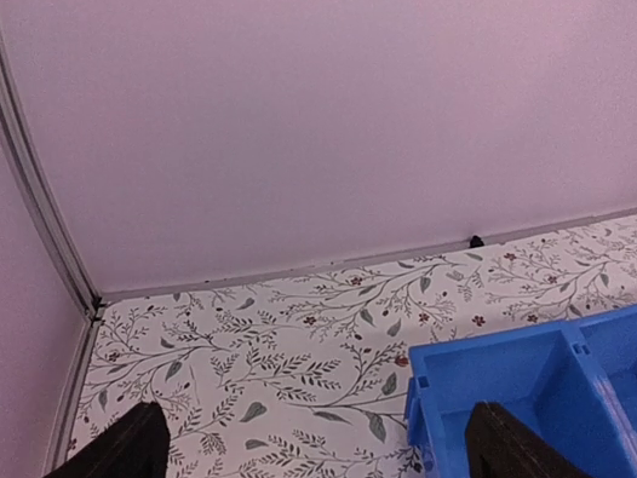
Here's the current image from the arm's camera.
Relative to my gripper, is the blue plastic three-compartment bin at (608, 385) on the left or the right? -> Right.
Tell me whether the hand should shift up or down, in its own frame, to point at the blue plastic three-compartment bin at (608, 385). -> Down.
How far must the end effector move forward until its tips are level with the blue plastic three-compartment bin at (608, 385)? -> 12 centimeters.
